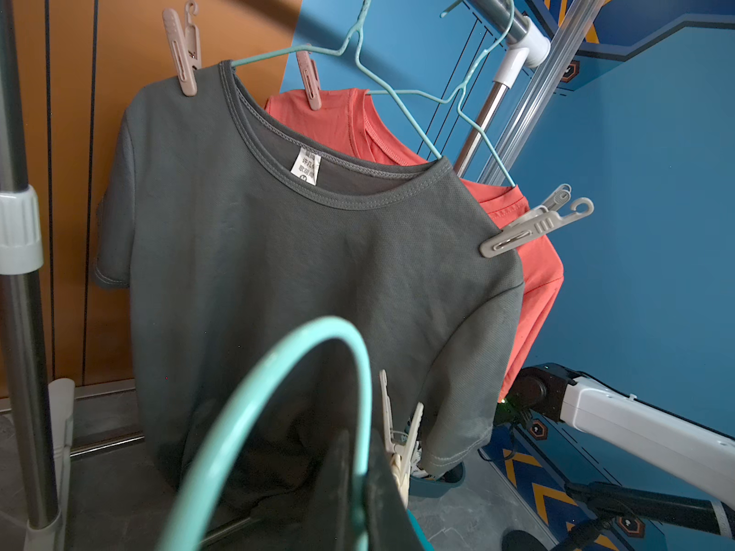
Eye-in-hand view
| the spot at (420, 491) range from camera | 22.9 in |
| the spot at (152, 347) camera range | 13.6 in |
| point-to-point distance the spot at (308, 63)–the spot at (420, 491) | 26.2 in |
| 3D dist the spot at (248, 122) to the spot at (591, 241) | 27.8 in |
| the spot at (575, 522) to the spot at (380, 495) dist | 34.5 in |
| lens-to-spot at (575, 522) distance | 26.8 in |
